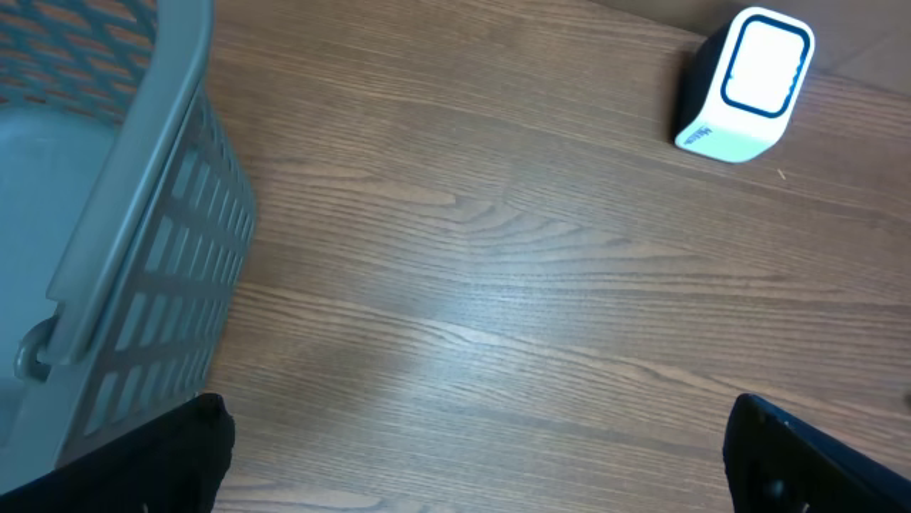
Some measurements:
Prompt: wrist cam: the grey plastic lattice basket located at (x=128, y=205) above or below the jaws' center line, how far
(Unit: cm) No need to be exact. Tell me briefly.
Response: Estimate: 2 centimeters up.

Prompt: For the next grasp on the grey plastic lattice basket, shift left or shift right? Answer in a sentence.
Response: That's left.

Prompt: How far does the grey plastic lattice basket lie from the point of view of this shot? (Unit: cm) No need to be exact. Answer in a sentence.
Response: It's 16 centimeters away.

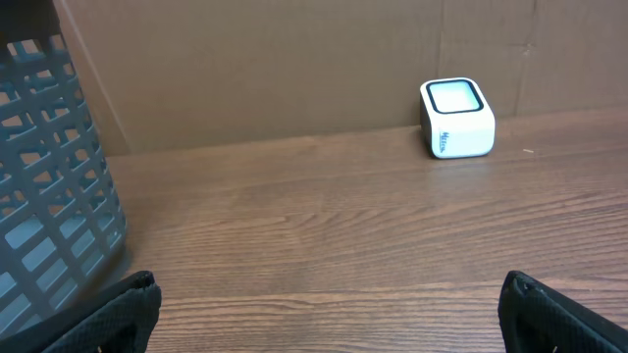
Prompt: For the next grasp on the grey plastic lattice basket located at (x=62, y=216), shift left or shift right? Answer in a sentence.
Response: That's left.

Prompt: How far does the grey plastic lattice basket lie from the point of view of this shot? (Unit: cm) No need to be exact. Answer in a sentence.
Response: It's 27 centimeters away.

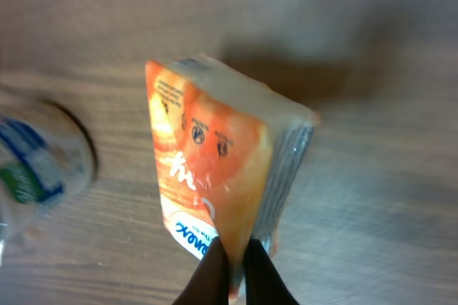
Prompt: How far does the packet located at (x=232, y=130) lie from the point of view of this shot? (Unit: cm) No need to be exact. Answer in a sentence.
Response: It's 8 centimeters away.

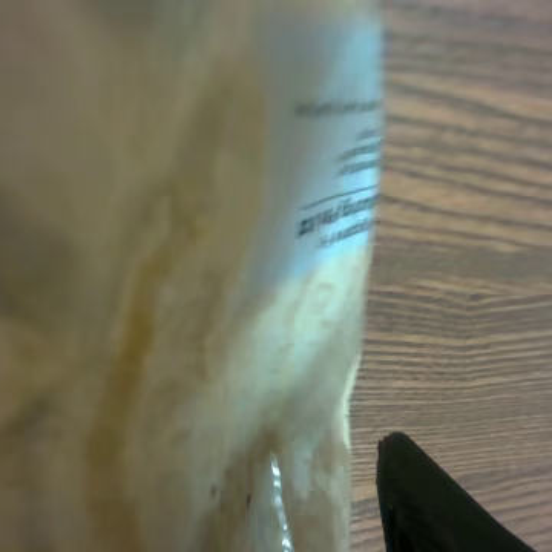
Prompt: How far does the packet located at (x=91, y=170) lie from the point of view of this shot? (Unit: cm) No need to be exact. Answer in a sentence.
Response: It's 14 centimeters away.

